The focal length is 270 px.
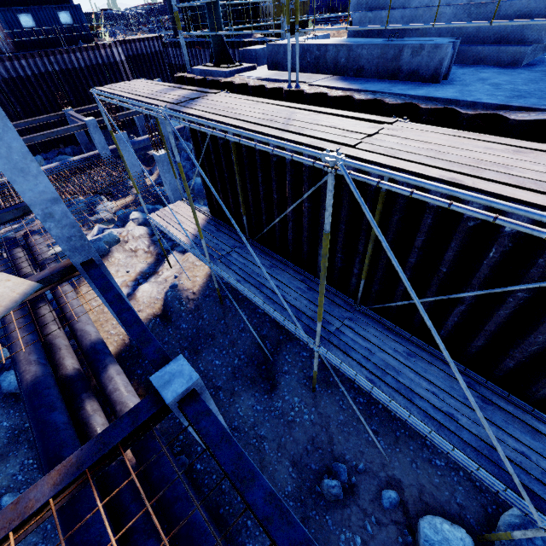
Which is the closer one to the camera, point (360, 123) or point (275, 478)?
point (360, 123)

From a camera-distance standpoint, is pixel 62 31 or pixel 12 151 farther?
pixel 62 31

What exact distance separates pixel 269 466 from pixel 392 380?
3691 mm

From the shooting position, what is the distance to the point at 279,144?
351 cm

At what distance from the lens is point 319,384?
24.5 feet

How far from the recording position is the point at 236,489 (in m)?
3.59

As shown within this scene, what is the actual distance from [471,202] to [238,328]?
691 centimetres

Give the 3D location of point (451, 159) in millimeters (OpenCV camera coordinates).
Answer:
(1771, -1129, 2705)

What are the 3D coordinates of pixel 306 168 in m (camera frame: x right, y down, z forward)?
(0.69, -2.12, 5.55)

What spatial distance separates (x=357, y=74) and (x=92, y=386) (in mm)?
11227

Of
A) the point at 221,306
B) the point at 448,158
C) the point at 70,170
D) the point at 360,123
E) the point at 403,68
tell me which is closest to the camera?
the point at 448,158

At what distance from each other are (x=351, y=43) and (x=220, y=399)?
347 inches

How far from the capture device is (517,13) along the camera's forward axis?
489cm

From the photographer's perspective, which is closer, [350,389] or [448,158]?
[448,158]

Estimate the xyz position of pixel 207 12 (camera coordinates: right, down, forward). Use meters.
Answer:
(-1.48, -5.90, 6.18)

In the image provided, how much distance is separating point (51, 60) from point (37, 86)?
92.5 inches

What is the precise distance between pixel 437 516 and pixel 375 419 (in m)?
1.96

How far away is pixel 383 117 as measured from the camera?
3.76 meters

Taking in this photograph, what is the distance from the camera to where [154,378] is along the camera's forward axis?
4508 millimetres

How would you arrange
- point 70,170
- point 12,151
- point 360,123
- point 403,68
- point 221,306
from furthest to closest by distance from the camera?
point 70,170
point 221,306
point 12,151
point 403,68
point 360,123

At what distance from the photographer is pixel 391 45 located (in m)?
4.62

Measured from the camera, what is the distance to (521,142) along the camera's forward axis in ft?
9.41

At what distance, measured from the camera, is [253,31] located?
507 cm
